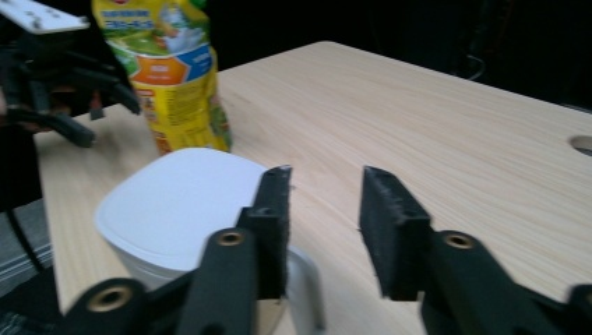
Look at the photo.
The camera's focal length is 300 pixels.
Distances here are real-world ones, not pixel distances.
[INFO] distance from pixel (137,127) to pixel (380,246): 17.8 inches
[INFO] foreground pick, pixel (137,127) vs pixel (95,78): pixel (95,78)
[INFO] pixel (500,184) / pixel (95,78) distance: 18.6 inches
